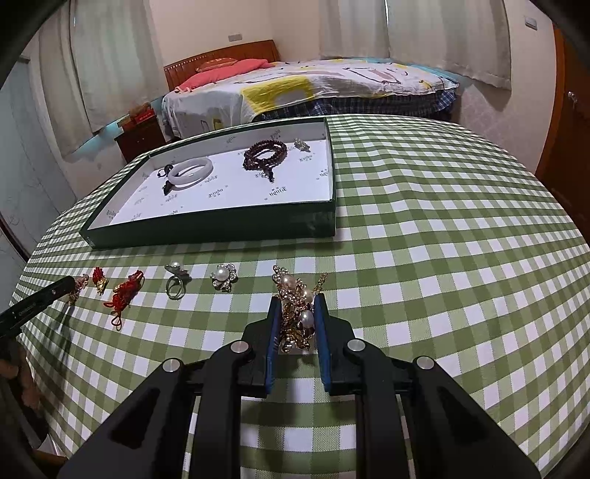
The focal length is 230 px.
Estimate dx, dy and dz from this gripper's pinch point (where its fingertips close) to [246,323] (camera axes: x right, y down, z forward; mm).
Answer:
(-34, 12, 7)

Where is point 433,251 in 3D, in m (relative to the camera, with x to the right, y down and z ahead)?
(0.105, 0.003, 0.153)

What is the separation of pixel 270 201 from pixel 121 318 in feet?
0.594

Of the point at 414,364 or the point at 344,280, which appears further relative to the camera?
the point at 344,280

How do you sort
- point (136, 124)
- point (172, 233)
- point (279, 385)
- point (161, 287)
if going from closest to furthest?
point (279, 385)
point (161, 287)
point (172, 233)
point (136, 124)

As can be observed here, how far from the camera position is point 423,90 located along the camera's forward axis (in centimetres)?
80.7

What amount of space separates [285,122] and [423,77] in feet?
3.987

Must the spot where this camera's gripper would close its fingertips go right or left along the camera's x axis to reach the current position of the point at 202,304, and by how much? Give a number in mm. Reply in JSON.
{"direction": "left", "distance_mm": 70}

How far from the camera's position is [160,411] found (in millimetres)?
41

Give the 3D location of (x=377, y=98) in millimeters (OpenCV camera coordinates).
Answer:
(306, -569, 693)

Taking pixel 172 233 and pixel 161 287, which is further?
pixel 172 233

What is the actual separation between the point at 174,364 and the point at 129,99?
2579 mm

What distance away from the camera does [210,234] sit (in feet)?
0.602

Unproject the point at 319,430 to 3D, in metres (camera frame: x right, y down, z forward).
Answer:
(0.011, 0.094, 0.087)

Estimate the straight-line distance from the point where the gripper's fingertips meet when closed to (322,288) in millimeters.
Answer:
25

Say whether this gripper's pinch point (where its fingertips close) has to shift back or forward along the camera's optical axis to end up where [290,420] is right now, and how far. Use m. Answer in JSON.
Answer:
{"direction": "back", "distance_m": 0.036}

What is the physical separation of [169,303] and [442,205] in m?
0.259

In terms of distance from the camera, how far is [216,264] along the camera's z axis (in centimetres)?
17.3

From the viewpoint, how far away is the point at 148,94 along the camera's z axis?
1.496 m

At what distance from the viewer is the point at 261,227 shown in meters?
0.173

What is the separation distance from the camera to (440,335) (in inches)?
4.34

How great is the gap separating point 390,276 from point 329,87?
67.5 cm

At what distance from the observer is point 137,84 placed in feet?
4.439

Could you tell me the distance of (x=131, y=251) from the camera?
0.202 meters

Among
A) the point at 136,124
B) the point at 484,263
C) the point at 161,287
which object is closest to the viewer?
the point at 484,263

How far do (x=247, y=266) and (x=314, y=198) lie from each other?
0.091 metres

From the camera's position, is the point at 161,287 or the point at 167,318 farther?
the point at 161,287
